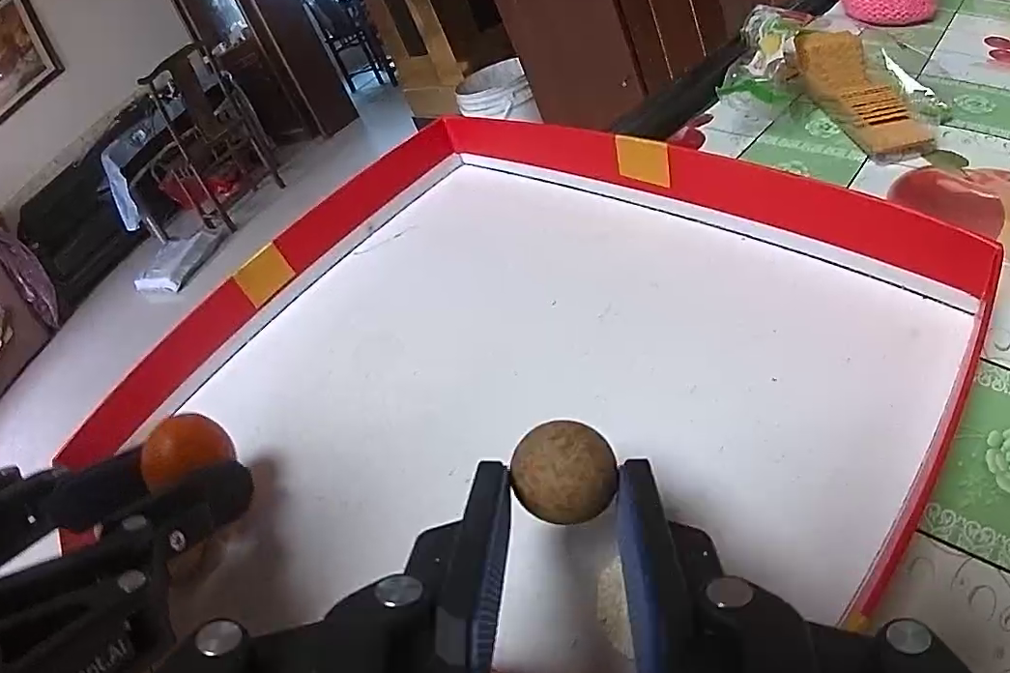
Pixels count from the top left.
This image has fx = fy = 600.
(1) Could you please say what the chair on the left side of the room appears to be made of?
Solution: Dark wood
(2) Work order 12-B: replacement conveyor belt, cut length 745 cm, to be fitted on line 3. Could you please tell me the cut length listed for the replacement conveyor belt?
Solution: 745 cm
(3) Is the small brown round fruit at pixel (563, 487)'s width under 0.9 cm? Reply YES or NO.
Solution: NO
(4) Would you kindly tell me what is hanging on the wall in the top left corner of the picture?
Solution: A framed picture
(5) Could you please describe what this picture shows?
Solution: Black robotic grippers hold small round objects over a shallow white tray with red sides, with a patterned tablecloth and a room with wooden furniture around it.
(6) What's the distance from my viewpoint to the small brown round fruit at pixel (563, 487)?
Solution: approximately 10.8 cm
